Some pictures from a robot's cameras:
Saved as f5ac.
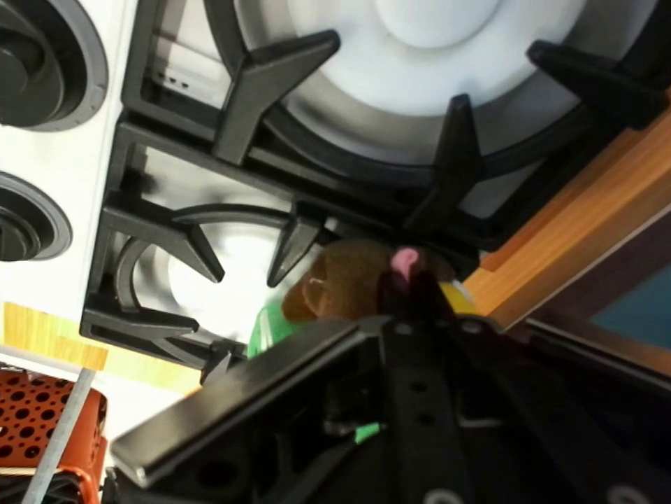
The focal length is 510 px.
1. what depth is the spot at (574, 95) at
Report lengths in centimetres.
14.2
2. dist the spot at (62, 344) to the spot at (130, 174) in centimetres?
17.7
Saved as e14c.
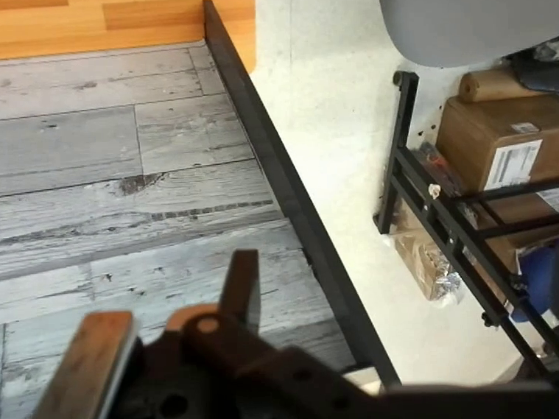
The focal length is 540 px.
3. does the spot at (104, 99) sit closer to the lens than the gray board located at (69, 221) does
no
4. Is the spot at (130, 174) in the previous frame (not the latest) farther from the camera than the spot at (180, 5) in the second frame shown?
no
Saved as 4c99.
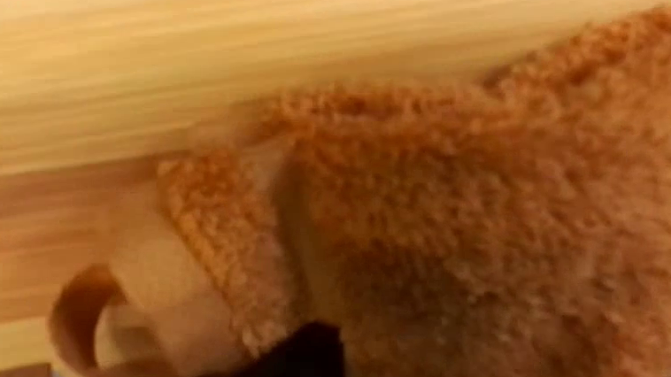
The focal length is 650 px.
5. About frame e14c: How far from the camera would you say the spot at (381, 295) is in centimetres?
188.7
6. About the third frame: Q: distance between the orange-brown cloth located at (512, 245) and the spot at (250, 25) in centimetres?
6.4
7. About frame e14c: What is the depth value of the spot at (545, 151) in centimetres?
133.2
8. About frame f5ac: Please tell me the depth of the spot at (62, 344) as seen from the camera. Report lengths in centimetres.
30.4
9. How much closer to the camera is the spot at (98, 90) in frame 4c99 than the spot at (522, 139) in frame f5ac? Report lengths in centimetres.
2.4
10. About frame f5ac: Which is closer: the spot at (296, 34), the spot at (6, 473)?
spot at (296, 34)
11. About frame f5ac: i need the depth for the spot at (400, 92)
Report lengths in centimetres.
14.6
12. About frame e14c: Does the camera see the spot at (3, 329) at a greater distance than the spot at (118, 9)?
no
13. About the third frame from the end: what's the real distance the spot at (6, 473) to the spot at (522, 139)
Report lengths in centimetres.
96.4
